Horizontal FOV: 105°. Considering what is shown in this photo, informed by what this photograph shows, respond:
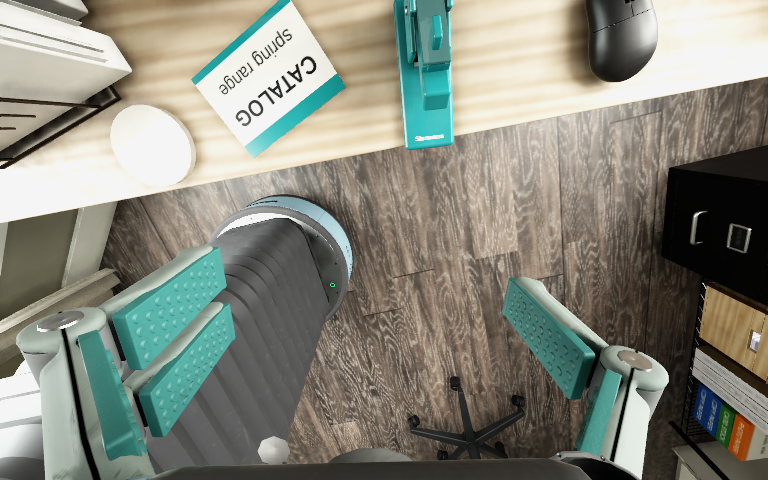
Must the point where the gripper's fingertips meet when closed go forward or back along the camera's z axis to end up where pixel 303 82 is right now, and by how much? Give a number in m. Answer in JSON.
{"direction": "forward", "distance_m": 0.226}

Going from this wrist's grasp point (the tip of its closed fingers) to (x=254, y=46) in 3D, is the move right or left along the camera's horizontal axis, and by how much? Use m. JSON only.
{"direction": "left", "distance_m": 0.143}

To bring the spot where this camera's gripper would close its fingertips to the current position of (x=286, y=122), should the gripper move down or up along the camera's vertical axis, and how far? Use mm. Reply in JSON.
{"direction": "up", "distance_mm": 171}

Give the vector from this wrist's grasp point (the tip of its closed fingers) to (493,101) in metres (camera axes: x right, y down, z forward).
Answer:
(0.141, -0.194, 0.235)

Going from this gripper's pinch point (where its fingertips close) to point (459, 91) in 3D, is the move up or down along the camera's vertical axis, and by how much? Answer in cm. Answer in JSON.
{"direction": "up", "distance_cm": 20.5}

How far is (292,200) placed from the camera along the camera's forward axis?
1.056 metres

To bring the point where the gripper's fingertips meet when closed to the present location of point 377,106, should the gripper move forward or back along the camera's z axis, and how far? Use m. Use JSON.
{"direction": "forward", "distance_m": 0.238}

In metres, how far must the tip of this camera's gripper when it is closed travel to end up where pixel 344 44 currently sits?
0.333

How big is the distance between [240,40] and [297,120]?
0.103 metres

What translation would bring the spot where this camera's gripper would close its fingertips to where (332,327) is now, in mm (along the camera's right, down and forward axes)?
(-236, 388, 1270)

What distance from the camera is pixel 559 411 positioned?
157.7 cm

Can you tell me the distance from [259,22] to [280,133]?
0.388 feet

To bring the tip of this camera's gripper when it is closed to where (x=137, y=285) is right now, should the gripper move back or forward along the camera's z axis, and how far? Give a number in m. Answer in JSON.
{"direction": "back", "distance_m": 0.042}

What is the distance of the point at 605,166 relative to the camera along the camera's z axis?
113.0 centimetres

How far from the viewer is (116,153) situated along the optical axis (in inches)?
14.94

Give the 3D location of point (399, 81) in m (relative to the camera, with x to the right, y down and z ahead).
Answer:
(0.018, -0.188, 0.352)

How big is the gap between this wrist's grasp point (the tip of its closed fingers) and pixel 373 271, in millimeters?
1171

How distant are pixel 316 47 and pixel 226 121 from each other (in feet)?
0.470

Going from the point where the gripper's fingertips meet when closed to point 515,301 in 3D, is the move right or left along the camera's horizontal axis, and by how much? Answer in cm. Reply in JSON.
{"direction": "right", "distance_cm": 6.1}

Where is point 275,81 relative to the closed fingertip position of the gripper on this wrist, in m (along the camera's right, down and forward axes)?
(-0.124, -0.214, 0.226)
